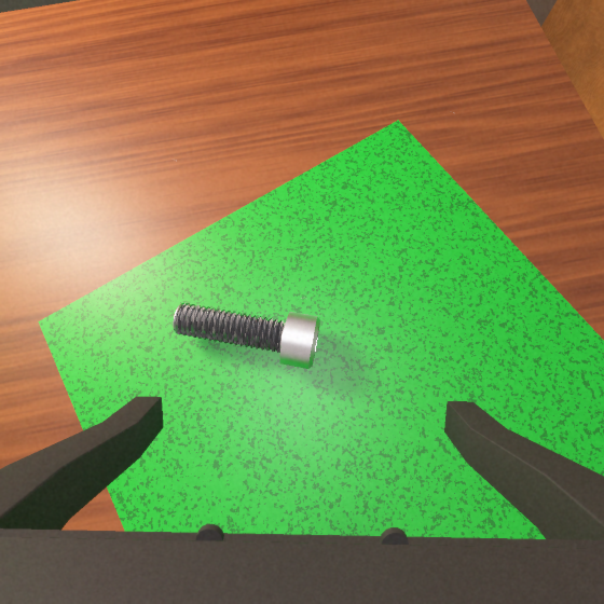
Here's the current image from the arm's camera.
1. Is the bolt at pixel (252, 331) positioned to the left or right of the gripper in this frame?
left
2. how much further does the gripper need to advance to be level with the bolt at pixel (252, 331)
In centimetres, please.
6.7
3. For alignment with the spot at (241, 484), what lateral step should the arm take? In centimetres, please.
left 3.5
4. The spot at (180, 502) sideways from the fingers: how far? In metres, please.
left 0.069
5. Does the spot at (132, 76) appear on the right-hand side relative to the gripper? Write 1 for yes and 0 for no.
0
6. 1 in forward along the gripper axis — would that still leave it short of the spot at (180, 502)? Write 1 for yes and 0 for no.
1
